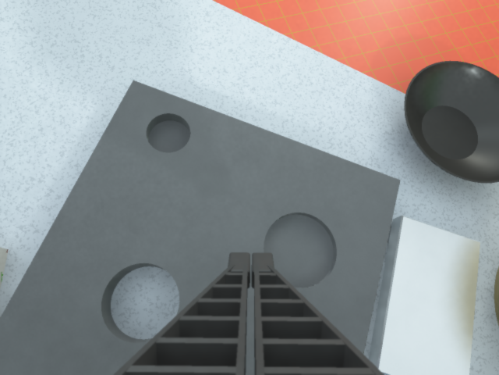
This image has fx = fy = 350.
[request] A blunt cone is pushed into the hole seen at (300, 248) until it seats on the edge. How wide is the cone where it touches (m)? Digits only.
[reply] 0.042
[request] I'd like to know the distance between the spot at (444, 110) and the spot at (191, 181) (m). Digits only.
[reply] 0.192
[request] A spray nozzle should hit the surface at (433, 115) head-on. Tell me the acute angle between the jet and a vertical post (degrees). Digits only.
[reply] 0
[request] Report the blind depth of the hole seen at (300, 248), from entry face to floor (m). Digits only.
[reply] 0.005
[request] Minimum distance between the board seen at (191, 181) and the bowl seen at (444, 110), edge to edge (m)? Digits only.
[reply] 0.023
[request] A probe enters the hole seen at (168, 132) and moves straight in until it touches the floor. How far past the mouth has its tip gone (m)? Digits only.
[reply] 0.009
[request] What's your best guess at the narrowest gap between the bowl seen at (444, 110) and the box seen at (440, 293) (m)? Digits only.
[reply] 0.033
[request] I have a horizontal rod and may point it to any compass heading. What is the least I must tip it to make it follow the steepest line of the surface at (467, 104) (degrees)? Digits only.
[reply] 34
